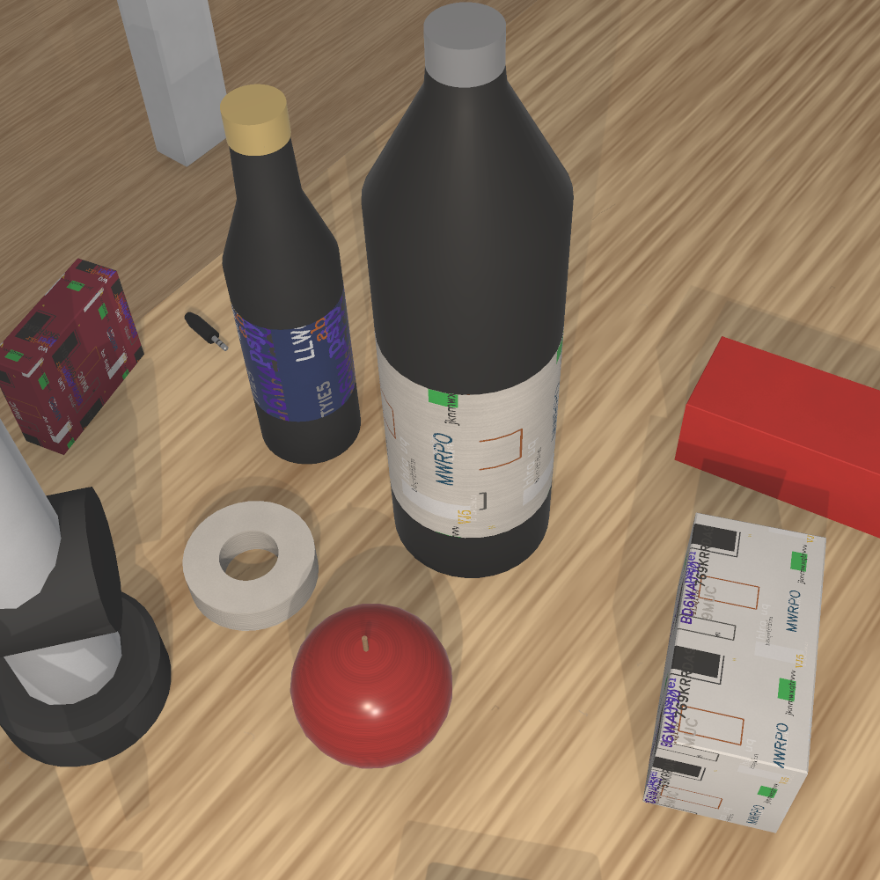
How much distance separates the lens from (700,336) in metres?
0.759

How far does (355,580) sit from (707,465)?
0.211m

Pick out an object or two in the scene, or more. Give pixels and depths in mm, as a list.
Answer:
- bottle (468,304): 487 mm

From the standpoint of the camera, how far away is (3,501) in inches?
17.61

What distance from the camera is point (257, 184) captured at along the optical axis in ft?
1.834

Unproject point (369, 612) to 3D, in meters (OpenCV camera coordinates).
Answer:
(-0.033, 0.081, 0.568)

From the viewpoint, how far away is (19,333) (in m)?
0.674

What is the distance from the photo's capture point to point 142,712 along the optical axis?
1.928ft

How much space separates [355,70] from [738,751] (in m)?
2.048

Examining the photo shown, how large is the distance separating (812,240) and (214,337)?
0.403m

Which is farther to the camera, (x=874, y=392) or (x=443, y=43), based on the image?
(x=874, y=392)

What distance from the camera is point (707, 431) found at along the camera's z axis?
667 mm

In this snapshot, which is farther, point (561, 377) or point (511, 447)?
point (561, 377)

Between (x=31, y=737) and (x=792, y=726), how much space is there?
350mm

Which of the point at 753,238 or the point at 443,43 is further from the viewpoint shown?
the point at 753,238

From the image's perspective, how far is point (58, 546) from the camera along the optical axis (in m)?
0.503

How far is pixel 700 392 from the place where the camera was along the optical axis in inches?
26.14

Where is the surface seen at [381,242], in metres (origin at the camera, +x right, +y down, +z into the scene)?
(-0.024, -0.080, 0.484)
